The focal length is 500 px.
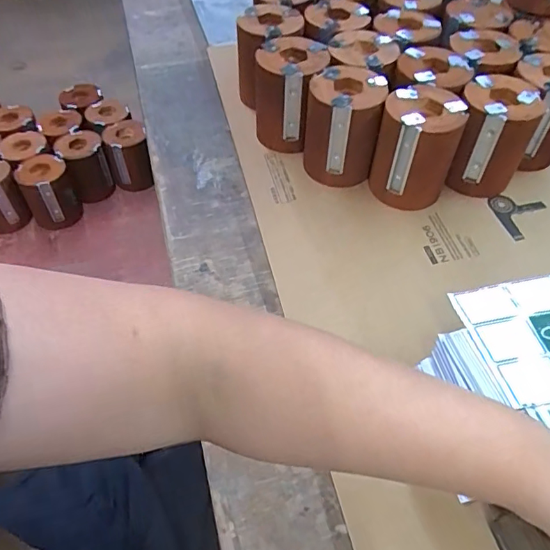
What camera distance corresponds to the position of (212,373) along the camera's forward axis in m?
0.219

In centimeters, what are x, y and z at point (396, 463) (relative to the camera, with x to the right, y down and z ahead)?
(6.0, 9.3, 24.4)

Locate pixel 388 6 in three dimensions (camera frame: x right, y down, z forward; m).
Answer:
(0.146, -0.346, 0.639)

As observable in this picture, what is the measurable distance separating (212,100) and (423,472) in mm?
566

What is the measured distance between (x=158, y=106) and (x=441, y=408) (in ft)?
1.823

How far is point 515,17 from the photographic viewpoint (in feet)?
2.021

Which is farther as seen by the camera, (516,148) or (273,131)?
(273,131)

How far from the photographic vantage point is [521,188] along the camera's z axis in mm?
565

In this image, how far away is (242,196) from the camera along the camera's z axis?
56.7 centimetres

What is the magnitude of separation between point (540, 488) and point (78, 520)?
1.067ft

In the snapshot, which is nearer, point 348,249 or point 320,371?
point 320,371

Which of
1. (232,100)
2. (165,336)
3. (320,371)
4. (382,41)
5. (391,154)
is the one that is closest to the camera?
(165,336)

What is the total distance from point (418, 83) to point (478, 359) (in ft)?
0.985

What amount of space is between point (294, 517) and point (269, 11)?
0.554 meters

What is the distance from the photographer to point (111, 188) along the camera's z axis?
88.5 centimetres

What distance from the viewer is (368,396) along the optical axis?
0.234 meters

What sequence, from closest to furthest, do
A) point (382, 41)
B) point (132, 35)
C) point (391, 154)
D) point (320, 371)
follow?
1. point (320, 371)
2. point (391, 154)
3. point (382, 41)
4. point (132, 35)

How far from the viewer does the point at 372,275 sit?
1.618 ft

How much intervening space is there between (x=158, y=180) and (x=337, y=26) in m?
0.280

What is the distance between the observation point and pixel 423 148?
0.481 meters

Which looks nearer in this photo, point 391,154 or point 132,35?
point 391,154

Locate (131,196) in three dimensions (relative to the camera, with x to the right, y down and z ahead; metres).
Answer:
(-0.259, -0.141, 0.895)

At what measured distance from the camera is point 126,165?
864 mm
